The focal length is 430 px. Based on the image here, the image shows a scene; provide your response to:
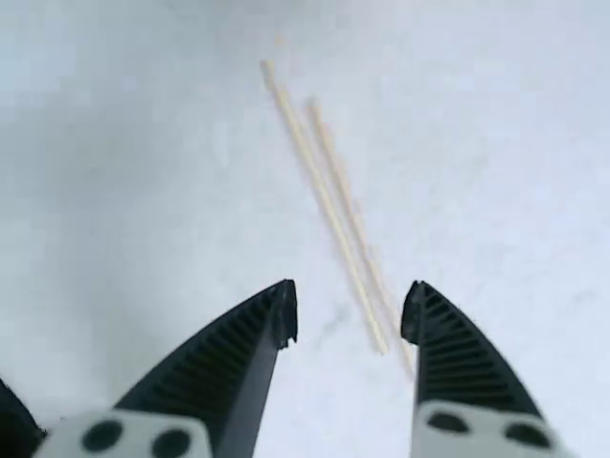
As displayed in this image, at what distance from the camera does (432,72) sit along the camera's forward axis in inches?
10.06

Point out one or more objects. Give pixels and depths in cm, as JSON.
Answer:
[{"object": "worktop", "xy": [115, 142], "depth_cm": 24.3}]

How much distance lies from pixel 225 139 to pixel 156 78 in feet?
0.161

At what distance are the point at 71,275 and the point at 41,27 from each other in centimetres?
13.6

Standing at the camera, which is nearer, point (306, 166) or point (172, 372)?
point (172, 372)

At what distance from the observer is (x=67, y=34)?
236mm

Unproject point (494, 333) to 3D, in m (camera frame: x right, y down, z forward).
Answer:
(0.123, 0.068, 0.279)

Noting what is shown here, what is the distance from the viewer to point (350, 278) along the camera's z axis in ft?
0.872

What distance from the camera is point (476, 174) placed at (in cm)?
26.4

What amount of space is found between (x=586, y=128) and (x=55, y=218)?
0.321 m

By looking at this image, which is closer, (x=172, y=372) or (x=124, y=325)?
(x=172, y=372)

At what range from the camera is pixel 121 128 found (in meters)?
0.243

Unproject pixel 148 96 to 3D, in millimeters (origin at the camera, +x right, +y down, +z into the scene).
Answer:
(-86, -74, 242)

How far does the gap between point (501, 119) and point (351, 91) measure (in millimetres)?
94

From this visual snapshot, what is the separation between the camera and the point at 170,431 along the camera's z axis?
7.6cm

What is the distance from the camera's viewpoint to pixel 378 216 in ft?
0.860

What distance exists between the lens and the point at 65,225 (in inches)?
9.68
